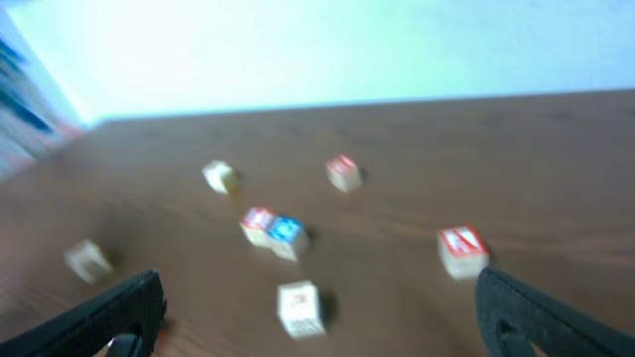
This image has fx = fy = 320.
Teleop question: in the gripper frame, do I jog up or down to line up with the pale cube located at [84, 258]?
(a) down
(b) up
(a)
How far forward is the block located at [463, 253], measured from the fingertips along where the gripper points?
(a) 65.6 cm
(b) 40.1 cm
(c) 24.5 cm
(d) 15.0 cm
(d)
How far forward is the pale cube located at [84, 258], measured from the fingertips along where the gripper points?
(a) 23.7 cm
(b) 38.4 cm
(a)
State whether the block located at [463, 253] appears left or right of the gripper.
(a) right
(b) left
(a)
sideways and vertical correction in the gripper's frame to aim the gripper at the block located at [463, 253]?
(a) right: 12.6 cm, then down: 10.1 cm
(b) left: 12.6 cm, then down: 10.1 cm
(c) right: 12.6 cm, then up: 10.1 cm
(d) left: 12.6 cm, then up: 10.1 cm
(a)
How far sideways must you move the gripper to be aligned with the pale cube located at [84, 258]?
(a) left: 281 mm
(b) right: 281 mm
(a)
